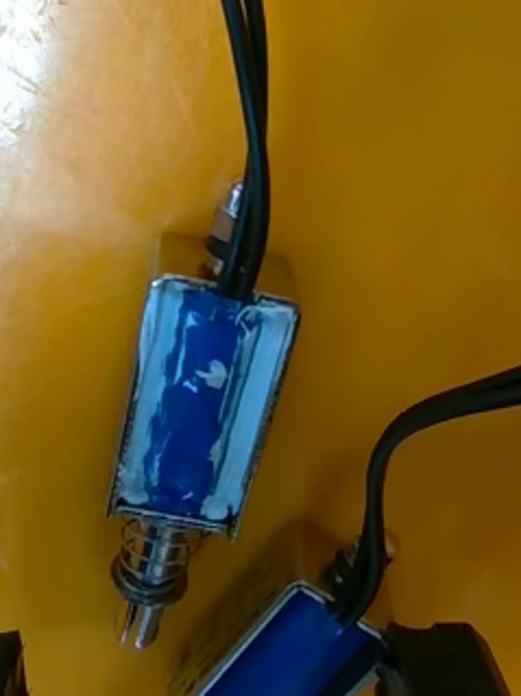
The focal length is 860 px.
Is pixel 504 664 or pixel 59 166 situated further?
pixel 504 664

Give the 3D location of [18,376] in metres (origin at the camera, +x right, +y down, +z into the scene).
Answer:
(-0.029, 0.003, 0.104)

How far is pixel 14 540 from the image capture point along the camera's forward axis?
11.3 cm

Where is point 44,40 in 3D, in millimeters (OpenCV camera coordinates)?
(-23, -33, 88)

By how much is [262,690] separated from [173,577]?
1.7 centimetres

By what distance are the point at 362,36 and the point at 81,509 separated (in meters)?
0.067

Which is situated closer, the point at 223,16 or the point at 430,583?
the point at 223,16

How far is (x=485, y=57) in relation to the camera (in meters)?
0.088

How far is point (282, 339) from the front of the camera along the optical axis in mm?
91

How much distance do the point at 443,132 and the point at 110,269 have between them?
0.132 feet

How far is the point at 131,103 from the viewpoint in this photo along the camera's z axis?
0.297 ft

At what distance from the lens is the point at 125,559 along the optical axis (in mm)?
109

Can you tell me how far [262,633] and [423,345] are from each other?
39mm

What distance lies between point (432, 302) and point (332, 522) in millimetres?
32

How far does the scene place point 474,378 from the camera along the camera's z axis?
0.103m

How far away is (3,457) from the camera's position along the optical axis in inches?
4.27

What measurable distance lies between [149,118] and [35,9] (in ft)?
0.054

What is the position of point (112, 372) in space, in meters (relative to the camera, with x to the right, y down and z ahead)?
(-0.018, 0.003, 0.104)

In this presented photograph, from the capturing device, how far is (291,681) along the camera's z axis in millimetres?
108

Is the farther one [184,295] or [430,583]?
[430,583]

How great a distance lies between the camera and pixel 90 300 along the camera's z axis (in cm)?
10.0
